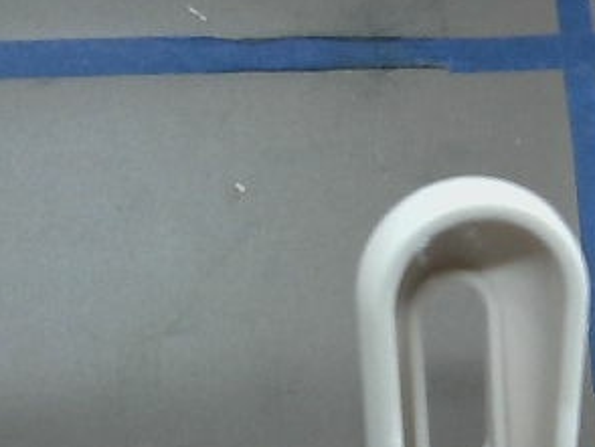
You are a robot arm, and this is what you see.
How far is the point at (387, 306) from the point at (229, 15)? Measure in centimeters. My estimate is 14.7 cm.
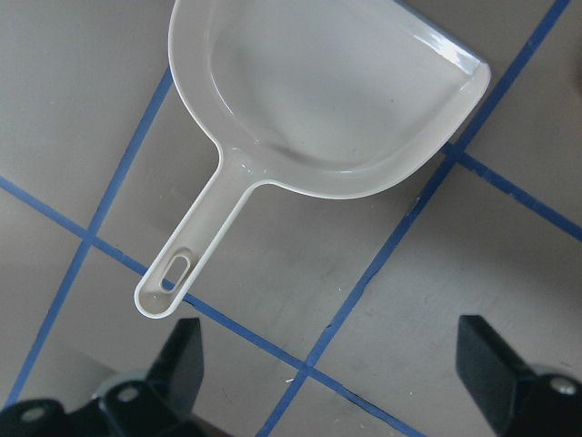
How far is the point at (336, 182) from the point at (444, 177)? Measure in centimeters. My estimate is 9.5 cm.
